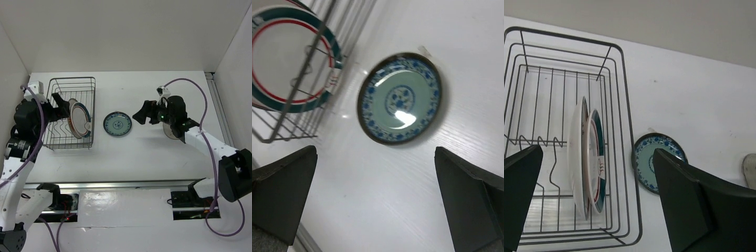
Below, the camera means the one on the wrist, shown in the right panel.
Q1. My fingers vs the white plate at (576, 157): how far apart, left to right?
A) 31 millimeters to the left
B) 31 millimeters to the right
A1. A

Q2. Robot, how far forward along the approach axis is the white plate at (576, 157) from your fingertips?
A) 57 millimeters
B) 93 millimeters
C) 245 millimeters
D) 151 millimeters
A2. A

